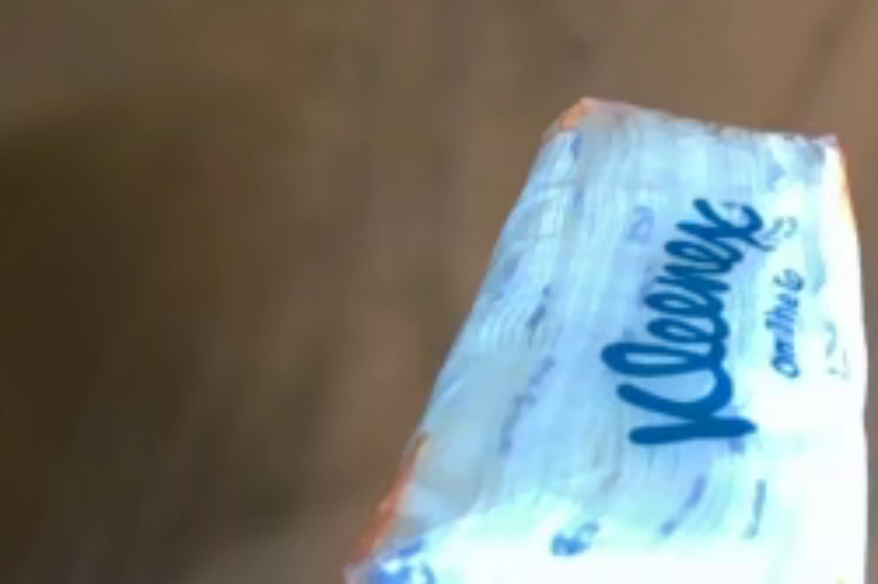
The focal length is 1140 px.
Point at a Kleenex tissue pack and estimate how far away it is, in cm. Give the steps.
Location: (638, 480)
Endpoints: (390, 498), (865, 498)
Size in the image = 865 - 390 = 475 px
Physical size ~ 2.7 cm
Depth = focal length * physical size / size in the image = 1140 * 2.7 / 475 = 6.5 cm
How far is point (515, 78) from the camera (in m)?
0.25
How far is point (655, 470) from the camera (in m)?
0.06
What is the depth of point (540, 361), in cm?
6.9
